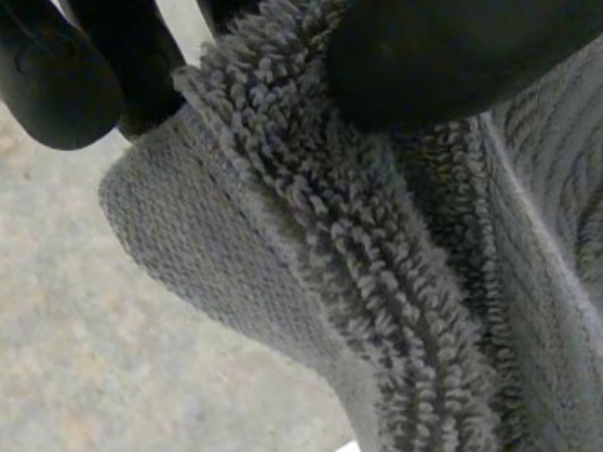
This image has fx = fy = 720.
Q1. How much distance separates the camera from pixel [149, 393]?
A) 674 mm
B) 1323 mm
A1. A

Q2. How much distance separates the camera from pixel [6, 391]?
A) 332 mm
B) 638 mm
A2. B

Q3. How much distance separates the camera from pixel [75, 398]?
A) 655 mm
B) 1133 mm
A3. A

Q4. How much distance separates the camera from pixel [211, 403]?
A) 375 mm
B) 691 mm
A4. B

Q5. How much distance separates the camera from pixel [149, 351]?
A) 672 mm
B) 383 mm
A5. A

Q6. How much distance separates the camera from pixel [142, 351]?
A) 670 mm
B) 1347 mm
C) 950 mm
A6. A

Q7. Work out how far pixel [131, 316] is from the camera's viewpoint.
A) 471 mm
B) 665 mm
C) 333 mm
A7. B

